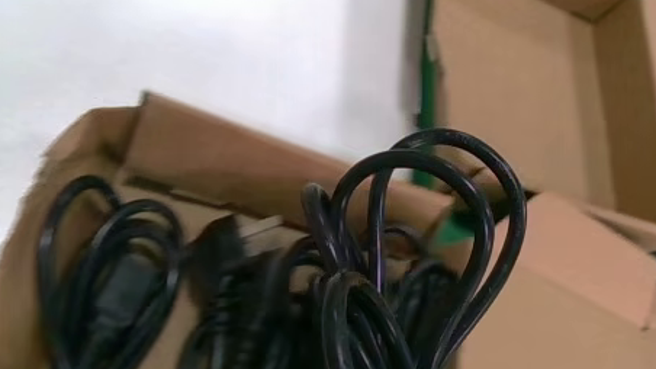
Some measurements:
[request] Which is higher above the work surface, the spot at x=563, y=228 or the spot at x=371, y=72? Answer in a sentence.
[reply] The spot at x=563, y=228 is higher.
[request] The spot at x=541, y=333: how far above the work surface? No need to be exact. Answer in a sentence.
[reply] It's 0.03 m up.
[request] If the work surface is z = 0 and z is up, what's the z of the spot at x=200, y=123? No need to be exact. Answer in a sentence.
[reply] It's 0.06 m up.
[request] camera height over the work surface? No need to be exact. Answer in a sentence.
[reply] The camera is at 0.31 m.
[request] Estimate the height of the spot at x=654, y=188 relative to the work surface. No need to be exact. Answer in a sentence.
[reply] It's 0.04 m up.
